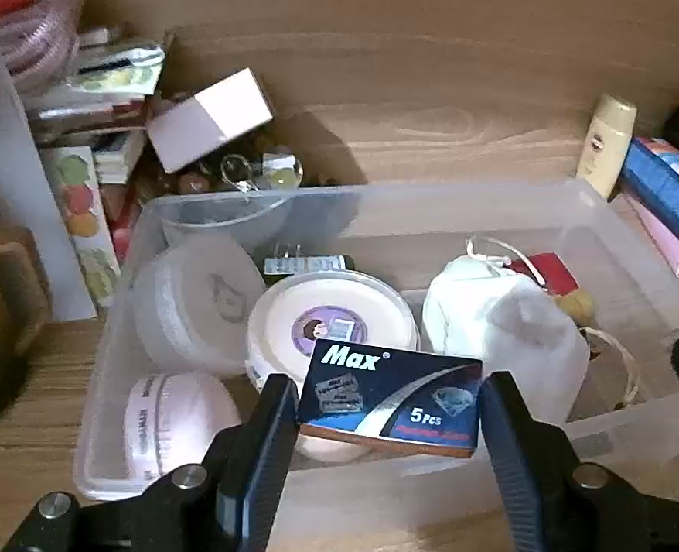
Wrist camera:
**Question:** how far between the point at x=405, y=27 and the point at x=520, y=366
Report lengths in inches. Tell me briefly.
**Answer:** The 3D distance between the point at x=405, y=27 and the point at x=520, y=366 comes to 10.3 inches.

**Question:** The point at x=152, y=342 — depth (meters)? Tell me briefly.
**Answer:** Measured from the camera, the point at x=152, y=342 is 0.184 meters away.

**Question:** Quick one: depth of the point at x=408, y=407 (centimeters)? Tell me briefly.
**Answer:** The estimated depth of the point at x=408, y=407 from the camera is 11.9 centimeters.

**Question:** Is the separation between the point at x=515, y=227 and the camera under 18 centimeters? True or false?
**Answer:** False

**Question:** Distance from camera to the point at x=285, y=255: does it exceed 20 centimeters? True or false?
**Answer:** True

